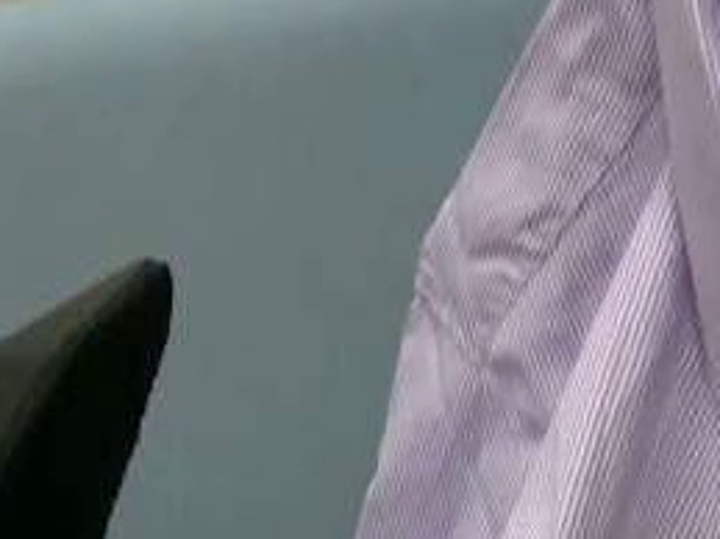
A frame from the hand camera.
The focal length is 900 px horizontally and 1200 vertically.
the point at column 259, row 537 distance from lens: 0.651m
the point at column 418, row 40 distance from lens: 0.591m
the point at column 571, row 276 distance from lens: 0.294m
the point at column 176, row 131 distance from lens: 0.610m
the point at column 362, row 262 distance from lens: 0.615m
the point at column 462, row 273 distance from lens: 0.315m
